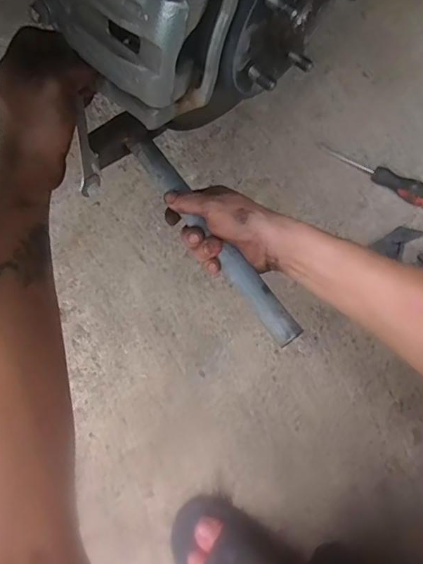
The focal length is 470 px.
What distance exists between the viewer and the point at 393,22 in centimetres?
77.8

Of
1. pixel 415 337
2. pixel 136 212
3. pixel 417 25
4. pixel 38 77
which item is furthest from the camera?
pixel 417 25

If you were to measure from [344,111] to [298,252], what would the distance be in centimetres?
42.8

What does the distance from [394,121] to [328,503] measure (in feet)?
1.86

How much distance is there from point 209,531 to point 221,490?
4.9cm

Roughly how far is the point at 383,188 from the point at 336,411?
13.09 inches

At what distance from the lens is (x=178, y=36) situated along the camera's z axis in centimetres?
28.2

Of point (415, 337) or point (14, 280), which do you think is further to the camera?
point (415, 337)

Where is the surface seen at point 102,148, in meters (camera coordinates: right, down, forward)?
(-0.116, -0.142, 0.484)

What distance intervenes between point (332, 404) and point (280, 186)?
0.32 metres

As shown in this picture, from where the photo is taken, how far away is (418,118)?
744 millimetres

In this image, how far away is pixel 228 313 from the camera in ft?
2.13

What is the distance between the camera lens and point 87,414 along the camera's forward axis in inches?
24.41

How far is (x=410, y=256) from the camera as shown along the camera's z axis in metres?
0.68

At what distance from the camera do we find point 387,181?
27.38 inches

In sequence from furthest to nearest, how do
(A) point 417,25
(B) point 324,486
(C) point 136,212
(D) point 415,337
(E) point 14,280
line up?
(A) point 417,25 > (C) point 136,212 > (B) point 324,486 > (D) point 415,337 > (E) point 14,280

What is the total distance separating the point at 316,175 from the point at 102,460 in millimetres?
502

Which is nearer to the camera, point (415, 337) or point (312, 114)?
point (415, 337)

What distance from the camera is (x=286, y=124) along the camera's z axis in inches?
29.18

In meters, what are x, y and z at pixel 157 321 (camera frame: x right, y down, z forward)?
(-0.075, 0.052, 0.646)

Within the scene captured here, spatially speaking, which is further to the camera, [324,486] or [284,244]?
[324,486]

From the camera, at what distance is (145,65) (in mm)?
303

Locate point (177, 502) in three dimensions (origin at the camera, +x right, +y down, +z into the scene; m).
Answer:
(-0.041, 0.263, 0.587)
